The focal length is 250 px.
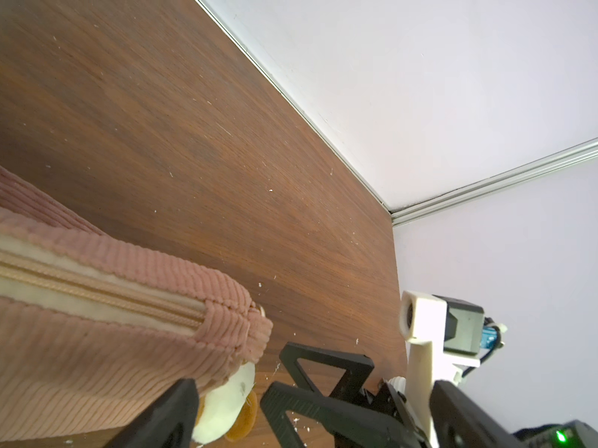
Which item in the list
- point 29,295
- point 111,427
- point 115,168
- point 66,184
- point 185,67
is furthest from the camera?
point 185,67

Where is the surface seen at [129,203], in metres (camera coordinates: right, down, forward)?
(-0.140, -0.015, 0.219)

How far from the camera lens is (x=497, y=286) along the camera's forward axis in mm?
543

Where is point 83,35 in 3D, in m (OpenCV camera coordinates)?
(-0.179, -0.148, 0.232)

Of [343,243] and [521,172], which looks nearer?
[343,243]

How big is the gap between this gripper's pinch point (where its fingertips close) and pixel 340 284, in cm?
35.8

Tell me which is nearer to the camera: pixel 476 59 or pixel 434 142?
pixel 476 59

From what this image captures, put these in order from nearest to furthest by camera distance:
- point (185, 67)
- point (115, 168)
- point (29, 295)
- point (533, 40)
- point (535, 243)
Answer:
point (29, 295) < point (115, 168) < point (185, 67) < point (533, 40) < point (535, 243)

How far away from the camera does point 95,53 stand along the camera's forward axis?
23.4 centimetres

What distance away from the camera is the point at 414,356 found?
0.561 feet

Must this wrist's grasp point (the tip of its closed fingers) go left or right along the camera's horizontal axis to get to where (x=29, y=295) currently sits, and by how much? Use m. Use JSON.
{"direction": "left", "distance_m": 0.099}

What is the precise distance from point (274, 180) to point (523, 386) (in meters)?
0.60

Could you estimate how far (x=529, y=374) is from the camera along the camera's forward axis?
0.45 m

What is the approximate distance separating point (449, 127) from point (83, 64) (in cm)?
57.6

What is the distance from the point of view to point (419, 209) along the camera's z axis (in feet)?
2.38

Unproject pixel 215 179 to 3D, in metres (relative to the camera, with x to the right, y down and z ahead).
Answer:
(-0.094, -0.046, 0.296)

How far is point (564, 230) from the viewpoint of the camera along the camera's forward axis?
50.0 centimetres

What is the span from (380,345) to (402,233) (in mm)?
364

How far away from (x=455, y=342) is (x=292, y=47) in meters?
0.46

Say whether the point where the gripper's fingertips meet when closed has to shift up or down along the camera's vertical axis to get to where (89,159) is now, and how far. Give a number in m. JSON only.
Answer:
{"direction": "up", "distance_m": 0.102}

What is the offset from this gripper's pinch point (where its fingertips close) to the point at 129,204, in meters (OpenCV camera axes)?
(-0.146, -0.071, 0.127)

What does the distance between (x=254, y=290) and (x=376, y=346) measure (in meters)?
0.32

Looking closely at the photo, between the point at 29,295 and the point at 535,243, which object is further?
the point at 535,243

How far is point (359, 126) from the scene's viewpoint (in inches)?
21.37

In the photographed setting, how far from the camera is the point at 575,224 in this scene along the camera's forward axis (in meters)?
0.49

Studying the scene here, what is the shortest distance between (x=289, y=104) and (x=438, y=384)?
0.49m

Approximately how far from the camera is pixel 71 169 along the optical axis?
0.20 metres
